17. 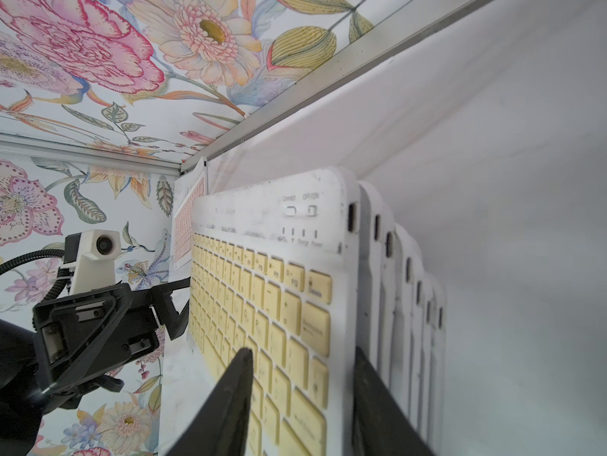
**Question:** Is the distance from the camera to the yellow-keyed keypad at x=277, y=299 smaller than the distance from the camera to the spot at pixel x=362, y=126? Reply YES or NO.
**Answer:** YES

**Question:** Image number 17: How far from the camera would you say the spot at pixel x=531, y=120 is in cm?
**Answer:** 9.3

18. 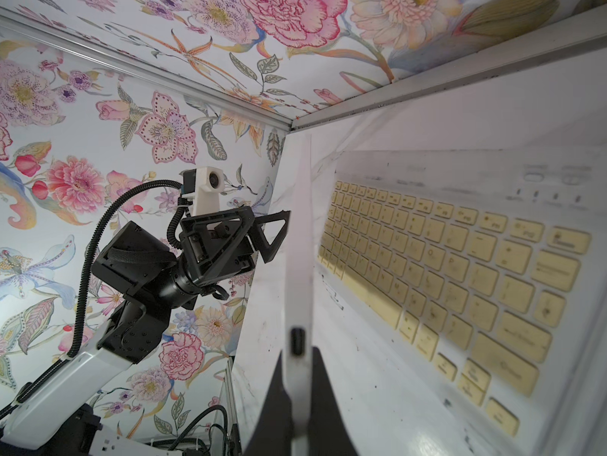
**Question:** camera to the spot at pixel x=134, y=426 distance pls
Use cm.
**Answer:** 80.8

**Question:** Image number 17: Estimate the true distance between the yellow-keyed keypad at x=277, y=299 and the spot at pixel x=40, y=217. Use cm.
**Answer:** 71.6

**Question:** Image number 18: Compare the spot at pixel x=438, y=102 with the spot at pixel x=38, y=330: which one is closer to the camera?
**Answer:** spot at pixel x=438, y=102

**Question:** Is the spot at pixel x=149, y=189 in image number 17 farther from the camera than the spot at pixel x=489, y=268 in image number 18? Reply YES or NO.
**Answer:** YES

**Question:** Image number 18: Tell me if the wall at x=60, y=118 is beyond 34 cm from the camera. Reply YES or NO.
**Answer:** YES

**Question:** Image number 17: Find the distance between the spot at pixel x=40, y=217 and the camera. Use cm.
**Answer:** 54.7

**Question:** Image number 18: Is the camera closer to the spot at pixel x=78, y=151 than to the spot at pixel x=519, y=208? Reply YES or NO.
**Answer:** NO

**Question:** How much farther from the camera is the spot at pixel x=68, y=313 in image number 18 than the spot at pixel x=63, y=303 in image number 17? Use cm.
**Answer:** 46.6

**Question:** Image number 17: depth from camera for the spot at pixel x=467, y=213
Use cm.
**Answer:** 10.9

